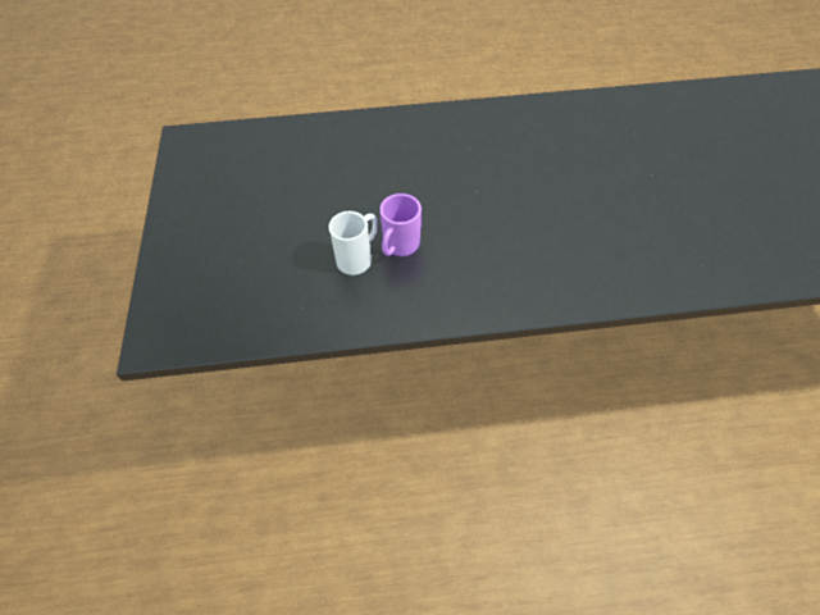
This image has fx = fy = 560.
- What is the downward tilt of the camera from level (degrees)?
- 57°
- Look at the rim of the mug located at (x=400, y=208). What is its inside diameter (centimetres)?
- 7.0 cm
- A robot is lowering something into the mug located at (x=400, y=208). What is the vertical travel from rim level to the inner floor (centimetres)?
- 9.7 cm
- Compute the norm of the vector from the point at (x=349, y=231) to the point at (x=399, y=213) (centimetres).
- 10.9 cm
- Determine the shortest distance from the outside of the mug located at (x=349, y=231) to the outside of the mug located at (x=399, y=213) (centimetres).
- 0.9 cm
